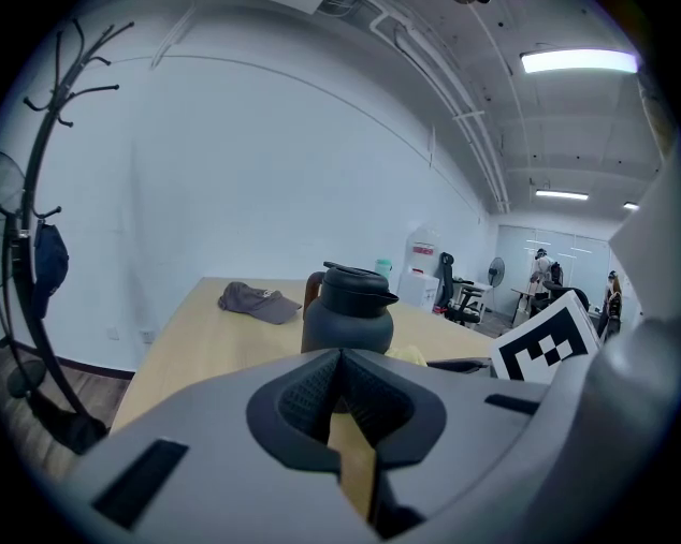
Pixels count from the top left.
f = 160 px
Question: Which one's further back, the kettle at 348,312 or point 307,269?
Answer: point 307,269

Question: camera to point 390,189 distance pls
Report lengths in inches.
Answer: 52.5 in

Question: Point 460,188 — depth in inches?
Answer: 82.5 in

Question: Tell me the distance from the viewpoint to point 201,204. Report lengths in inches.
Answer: 26.9 in

